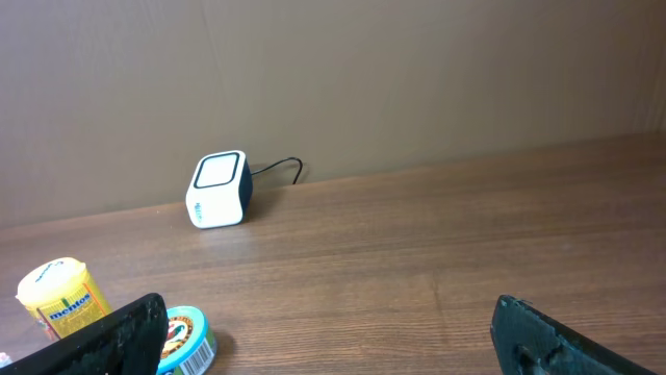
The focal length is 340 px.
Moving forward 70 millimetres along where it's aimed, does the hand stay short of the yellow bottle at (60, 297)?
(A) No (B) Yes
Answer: (B) Yes
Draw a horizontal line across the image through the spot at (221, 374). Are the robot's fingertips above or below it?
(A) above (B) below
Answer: (A) above
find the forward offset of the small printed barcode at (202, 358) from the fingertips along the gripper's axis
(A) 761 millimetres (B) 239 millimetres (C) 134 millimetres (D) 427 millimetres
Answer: (C) 134 millimetres
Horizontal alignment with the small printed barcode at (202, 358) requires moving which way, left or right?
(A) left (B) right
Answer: (A) left
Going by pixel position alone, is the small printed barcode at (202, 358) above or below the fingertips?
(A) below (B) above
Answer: (A) below
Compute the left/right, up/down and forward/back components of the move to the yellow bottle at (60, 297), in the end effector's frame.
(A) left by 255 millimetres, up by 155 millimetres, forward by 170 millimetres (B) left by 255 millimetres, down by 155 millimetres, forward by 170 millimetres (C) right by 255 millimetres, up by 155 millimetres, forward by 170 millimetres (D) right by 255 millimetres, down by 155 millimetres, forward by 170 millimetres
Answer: (B) left by 255 millimetres, down by 155 millimetres, forward by 170 millimetres
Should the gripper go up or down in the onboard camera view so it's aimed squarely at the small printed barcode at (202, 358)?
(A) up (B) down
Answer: (B) down
